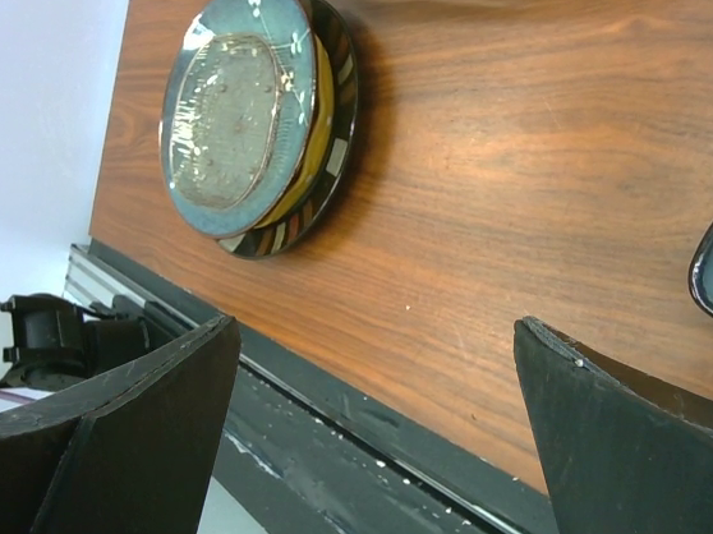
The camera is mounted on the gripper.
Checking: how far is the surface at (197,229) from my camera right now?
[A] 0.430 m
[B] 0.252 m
A

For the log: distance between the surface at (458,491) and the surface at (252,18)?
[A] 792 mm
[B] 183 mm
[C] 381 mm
C

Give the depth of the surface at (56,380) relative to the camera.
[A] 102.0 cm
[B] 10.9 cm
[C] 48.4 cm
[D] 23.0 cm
C

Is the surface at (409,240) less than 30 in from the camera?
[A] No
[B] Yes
B

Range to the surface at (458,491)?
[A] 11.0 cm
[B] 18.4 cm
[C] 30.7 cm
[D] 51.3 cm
C

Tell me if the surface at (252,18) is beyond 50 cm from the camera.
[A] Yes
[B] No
B

